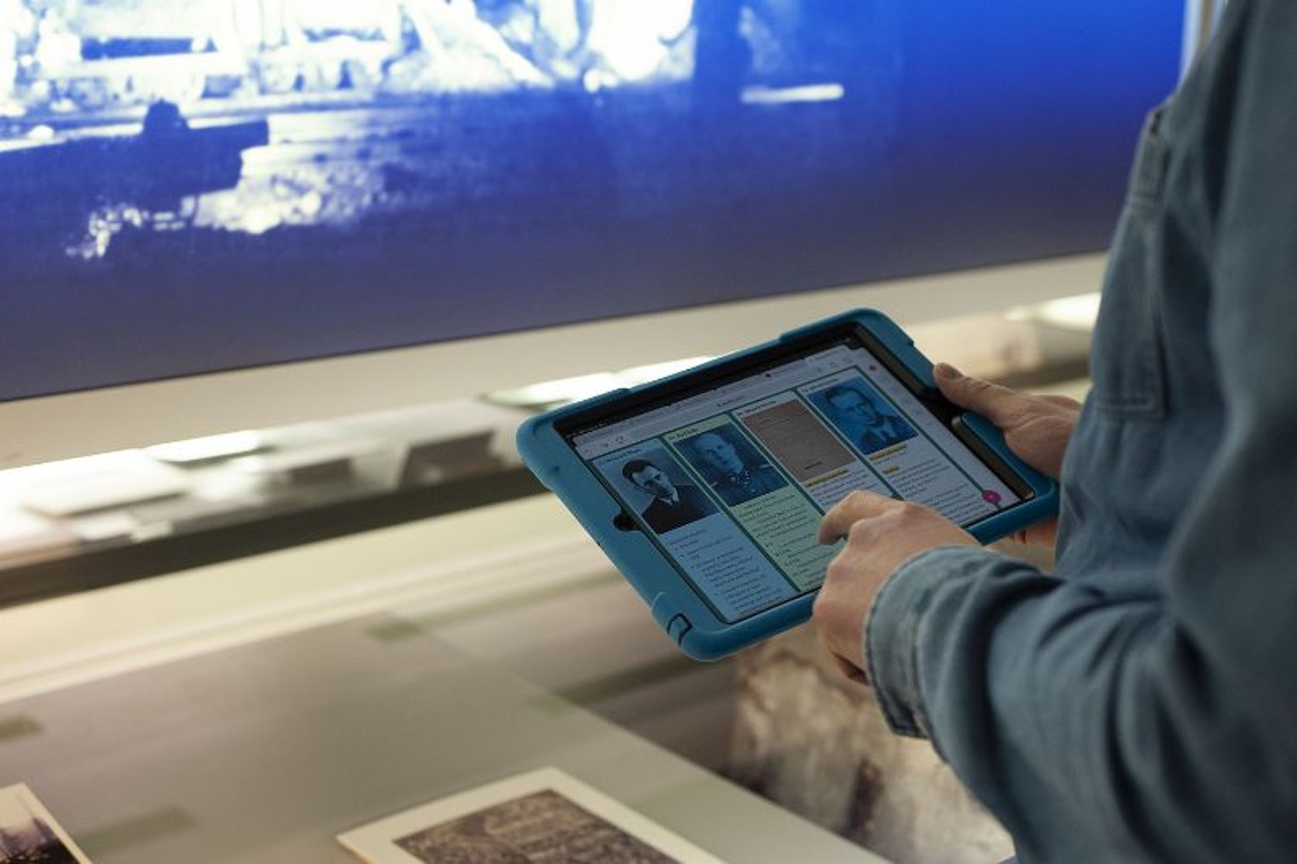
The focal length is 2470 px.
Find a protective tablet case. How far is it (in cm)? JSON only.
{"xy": [659, 567], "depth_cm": 127.4}
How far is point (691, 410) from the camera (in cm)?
139.2
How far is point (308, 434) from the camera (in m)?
1.859
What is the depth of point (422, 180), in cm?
184.3
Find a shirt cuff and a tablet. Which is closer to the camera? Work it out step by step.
Shirt cuff: at (906, 633), depth ~ 107.4 cm
Tablet: at (770, 471), depth ~ 134.8 cm
Compare the depths: 107.4 < 134.8
Closer to the camera: shirt cuff
